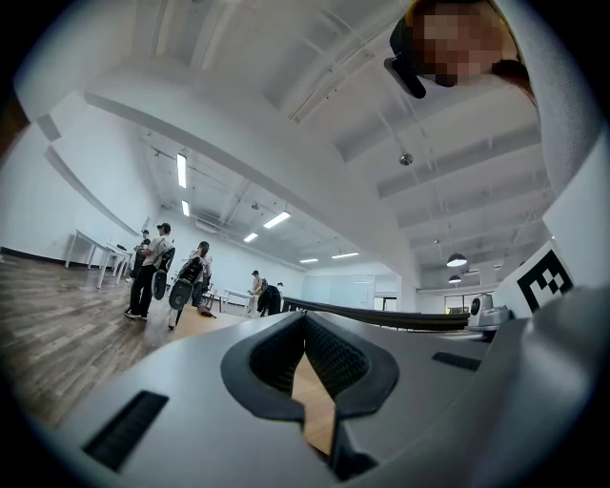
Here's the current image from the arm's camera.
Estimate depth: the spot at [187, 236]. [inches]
200.9 inches
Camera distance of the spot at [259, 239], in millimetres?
6658 millimetres
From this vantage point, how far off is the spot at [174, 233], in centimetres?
477.4 centimetres
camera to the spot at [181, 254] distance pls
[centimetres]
487.5 centimetres
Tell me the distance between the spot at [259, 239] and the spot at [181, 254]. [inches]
138.3 inches
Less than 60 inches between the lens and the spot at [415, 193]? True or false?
false
